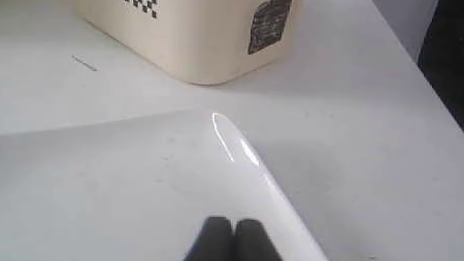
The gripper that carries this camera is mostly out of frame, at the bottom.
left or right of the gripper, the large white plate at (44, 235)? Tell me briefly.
Confirmed: left.
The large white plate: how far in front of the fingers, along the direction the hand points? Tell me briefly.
Roughly 16.8 centimetres.
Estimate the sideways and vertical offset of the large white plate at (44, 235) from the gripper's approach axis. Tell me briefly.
Move 11.3 centimetres left and 10.6 centimetres down.
